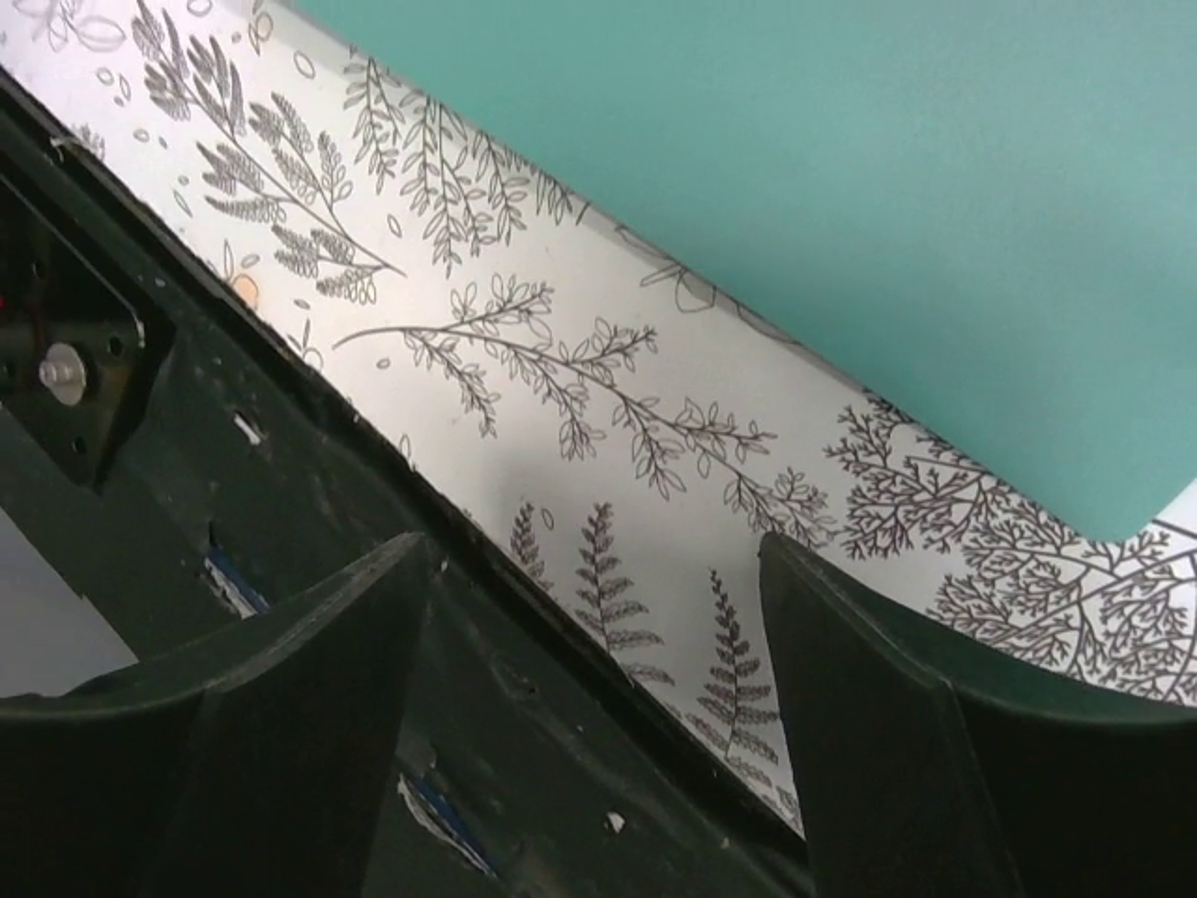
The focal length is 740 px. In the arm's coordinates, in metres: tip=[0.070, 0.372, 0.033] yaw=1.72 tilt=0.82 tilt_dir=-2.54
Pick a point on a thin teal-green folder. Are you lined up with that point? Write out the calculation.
Thin teal-green folder: at (945, 188)
Where the gripper would land if lowered straight down: (627, 530)
Error right in the picture ≈ 0.060 m
Error up in the picture ≈ 0.070 m
Picture right, in the arm's axes = (cos(yaw), sin(yaw)) = (cos(1.72), sin(1.72)) = (-0.149, 0.989)
Picture up, in the arm's axes = (-sin(yaw), cos(yaw)) = (-0.989, -0.149)
Move = error right × picture right + error up × picture up = 0.060 × (-0.149, 0.989) + 0.070 × (-0.989, -0.149) = (-0.078, 0.049) m
Target = tip + move = (0.070, 0.372) + (-0.078, 0.049) = (-0.008, 0.421) m
Length of the move = √((-0.078)² + 0.049²) = 0.092 m
Lined up (within 0.02 m)? 0.092 ≥ 0.02, so no
